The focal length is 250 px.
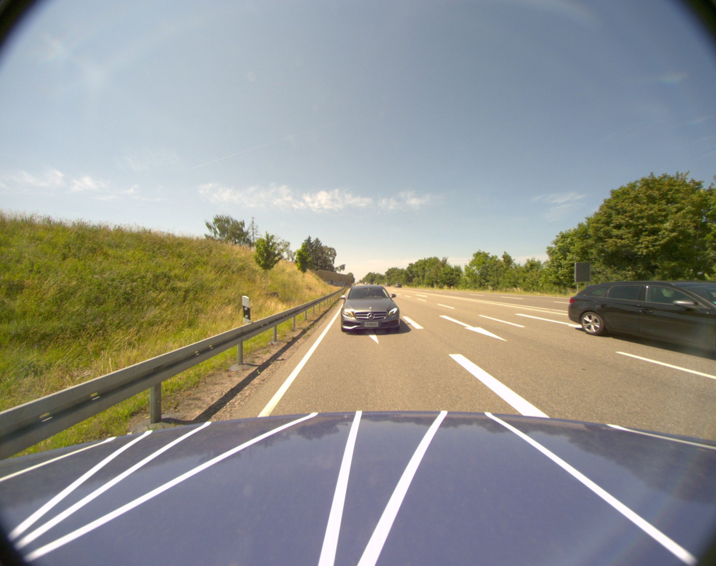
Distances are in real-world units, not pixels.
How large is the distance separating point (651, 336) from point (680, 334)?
438 mm

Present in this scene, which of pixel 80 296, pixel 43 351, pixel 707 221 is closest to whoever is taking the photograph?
pixel 43 351

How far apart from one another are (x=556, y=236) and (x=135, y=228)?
38.6m

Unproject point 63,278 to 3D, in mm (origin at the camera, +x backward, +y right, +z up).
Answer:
(-10794, -12710, 315)

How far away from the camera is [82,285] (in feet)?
37.0

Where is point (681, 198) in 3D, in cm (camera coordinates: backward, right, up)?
(-1706, 2184, 589)

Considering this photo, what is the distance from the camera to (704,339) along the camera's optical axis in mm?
4507

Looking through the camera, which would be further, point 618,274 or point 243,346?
point 618,274

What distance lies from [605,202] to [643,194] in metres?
3.05

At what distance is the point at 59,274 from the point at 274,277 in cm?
1468

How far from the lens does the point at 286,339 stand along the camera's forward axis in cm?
779

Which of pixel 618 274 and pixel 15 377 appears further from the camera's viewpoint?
pixel 618 274

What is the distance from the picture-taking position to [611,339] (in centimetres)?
686

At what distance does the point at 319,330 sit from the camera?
9147 mm

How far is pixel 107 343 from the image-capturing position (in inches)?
374

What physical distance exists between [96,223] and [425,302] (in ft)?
71.3

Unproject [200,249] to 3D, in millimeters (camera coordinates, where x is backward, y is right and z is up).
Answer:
(-18844, -11881, 2741)

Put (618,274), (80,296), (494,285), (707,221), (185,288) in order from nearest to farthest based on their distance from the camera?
(80,296) < (185,288) < (707,221) < (618,274) < (494,285)

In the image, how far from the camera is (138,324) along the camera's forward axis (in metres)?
11.0

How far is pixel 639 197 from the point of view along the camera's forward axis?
1819 centimetres

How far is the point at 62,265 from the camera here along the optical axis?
38.5ft

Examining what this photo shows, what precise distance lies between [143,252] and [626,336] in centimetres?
2180

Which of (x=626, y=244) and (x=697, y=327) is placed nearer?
(x=697, y=327)
